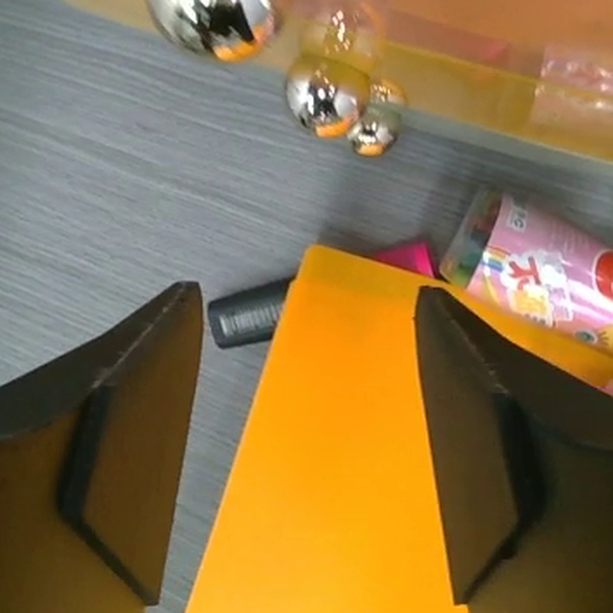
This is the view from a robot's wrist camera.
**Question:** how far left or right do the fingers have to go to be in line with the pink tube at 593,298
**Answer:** 10.4 cm to the right

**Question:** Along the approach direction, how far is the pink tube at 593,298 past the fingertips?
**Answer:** about 5.5 cm

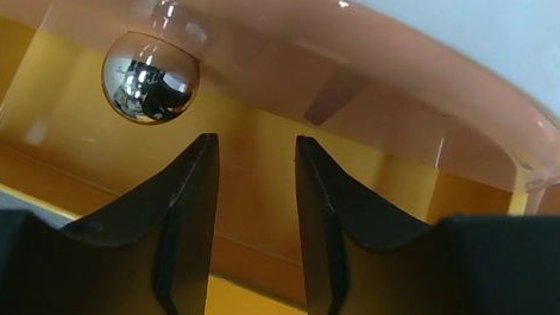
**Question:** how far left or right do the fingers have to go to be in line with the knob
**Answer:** 2.3 cm to the left

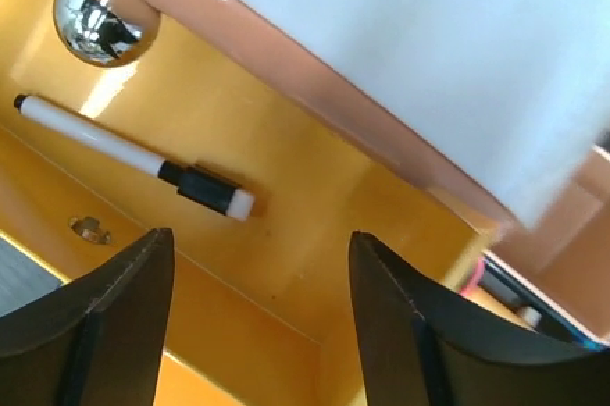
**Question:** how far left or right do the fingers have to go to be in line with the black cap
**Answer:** 2.3 cm to the left

